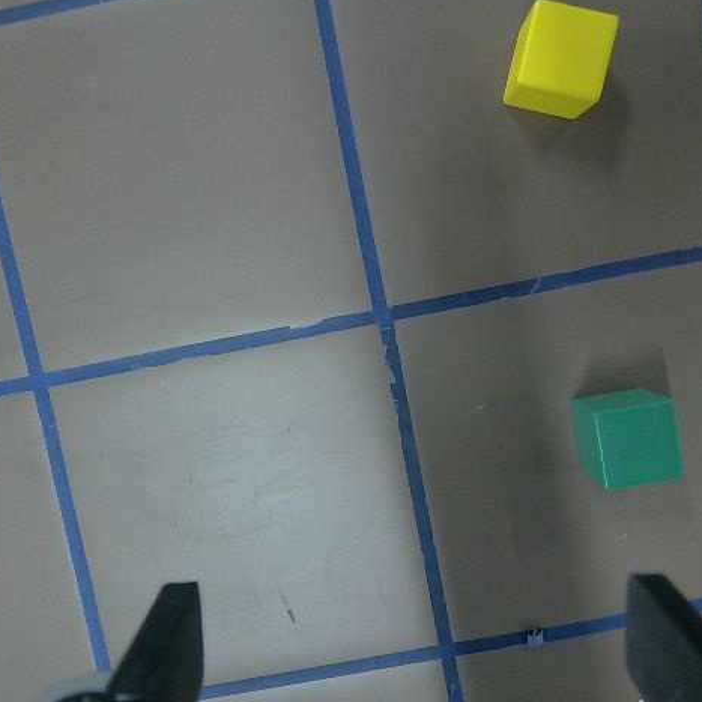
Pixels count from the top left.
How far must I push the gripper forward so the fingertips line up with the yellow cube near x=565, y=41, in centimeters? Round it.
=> about 26 centimeters
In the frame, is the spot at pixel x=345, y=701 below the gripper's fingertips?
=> yes
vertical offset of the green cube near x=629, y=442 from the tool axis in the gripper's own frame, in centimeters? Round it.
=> 3 centimeters down
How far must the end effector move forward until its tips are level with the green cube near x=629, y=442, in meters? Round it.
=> about 0.26 meters
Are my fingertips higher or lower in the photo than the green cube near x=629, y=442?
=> lower
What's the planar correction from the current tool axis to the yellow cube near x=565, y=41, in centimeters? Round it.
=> 11 centimeters to the right, 20 centimeters up
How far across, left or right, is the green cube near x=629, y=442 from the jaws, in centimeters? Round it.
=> 15 centimeters to the right
